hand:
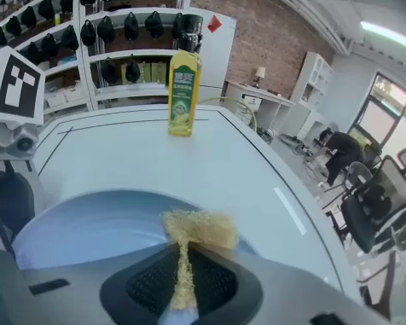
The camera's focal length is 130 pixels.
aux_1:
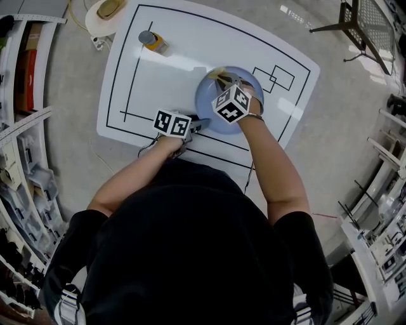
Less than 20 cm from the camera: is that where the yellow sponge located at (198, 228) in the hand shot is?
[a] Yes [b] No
a
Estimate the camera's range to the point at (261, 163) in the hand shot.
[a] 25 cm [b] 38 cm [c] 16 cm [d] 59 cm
a
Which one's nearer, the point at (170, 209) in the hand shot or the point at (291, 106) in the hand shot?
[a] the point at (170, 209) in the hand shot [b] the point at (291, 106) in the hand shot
a
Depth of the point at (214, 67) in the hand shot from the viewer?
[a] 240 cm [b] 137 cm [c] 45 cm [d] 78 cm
b
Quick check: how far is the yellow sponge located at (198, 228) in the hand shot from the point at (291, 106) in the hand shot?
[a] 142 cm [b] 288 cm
b
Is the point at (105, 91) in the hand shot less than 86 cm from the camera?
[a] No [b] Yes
a
